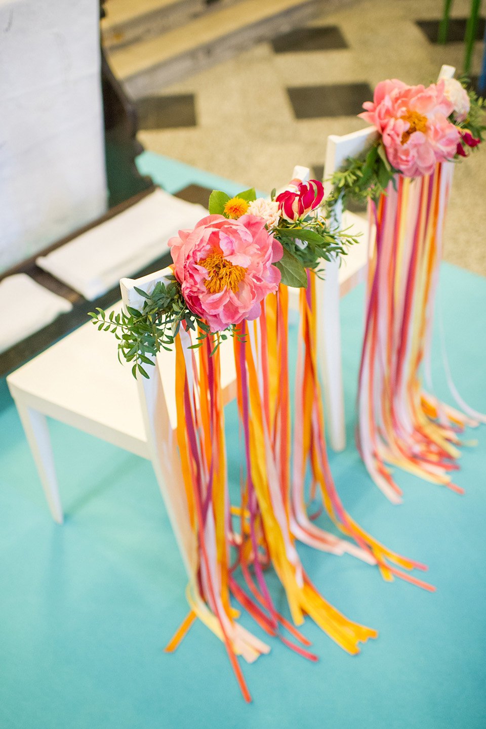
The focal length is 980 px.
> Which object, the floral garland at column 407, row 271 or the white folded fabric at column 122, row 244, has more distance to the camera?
the white folded fabric
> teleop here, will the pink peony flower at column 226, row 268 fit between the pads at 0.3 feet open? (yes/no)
no
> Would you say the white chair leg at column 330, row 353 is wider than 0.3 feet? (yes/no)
no
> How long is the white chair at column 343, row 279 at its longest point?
approximately 2.5 feet
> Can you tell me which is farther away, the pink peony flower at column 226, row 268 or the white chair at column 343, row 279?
the white chair
